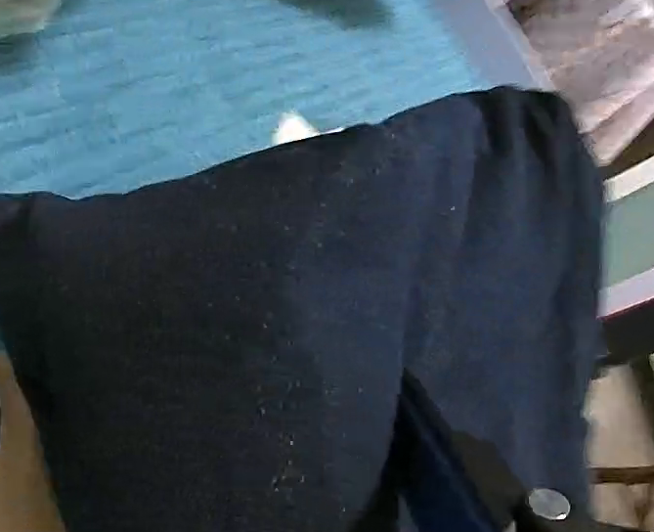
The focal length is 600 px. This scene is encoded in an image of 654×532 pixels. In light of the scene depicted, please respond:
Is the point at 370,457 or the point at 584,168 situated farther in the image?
the point at 584,168

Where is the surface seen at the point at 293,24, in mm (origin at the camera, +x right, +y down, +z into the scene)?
(-24, -216, 511)

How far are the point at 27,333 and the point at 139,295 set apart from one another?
2.7 centimetres

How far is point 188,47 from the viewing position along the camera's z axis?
15.92 inches

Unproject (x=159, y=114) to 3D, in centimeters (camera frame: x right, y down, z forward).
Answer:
(-10.5, -9.7, 36.5)

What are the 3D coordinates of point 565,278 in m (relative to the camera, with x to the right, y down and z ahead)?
(0.100, 0.006, 0.235)

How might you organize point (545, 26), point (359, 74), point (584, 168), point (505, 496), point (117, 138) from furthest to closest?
1. point (545, 26)
2. point (359, 74)
3. point (117, 138)
4. point (584, 168)
5. point (505, 496)

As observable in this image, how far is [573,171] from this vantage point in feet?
0.794

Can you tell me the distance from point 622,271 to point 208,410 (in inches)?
30.73

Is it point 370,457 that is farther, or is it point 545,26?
point 545,26

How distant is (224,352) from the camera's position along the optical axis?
0.111 metres

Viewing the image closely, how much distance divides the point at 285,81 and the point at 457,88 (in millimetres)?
314

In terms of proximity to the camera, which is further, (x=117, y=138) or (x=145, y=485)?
(x=117, y=138)

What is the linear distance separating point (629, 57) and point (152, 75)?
2.236ft

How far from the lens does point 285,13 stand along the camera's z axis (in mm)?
509

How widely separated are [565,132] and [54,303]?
21.7cm

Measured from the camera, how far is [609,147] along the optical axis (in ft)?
2.917

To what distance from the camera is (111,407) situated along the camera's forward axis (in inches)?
4.25

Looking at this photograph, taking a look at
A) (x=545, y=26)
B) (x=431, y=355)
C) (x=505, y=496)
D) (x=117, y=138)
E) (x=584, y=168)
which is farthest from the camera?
(x=545, y=26)

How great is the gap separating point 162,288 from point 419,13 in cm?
71.3

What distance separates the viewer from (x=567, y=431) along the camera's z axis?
0.225m

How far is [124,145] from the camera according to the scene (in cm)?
33.9

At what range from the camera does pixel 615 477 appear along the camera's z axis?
1.334 meters
